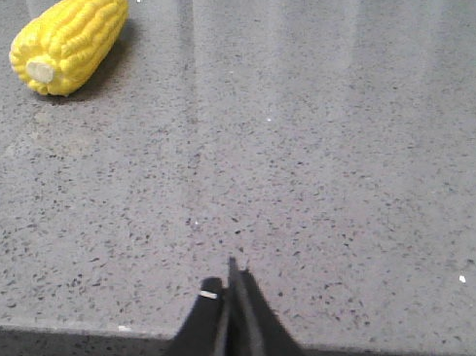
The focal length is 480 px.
### What's the along-axis gap between the gripper tips and the corn?
A: 51 mm
B: 104 mm
C: 213 mm
C

### Sideways and up-down adjustment to point the claw at the corn?
A: left: 105 mm, down: 44 mm
B: left: 105 mm, up: 44 mm
C: right: 105 mm, down: 44 mm
D: right: 105 mm, up: 44 mm
B

